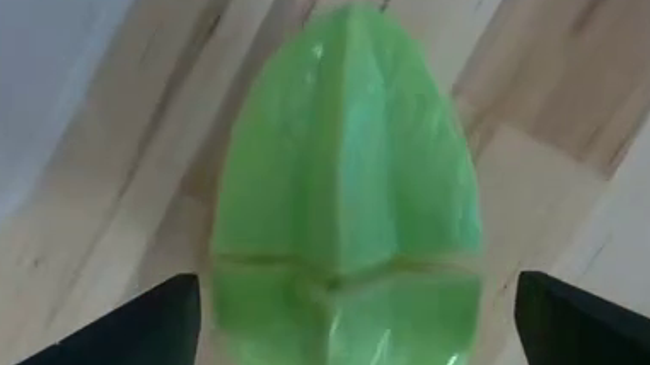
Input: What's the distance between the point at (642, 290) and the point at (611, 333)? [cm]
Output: 7.1
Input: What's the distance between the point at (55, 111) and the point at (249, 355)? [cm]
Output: 7.4
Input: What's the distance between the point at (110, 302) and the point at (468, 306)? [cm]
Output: 8.6
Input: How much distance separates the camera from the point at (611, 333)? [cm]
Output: 7.7
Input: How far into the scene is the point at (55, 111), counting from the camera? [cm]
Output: 12.7
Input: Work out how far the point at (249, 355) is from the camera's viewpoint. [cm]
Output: 9.9
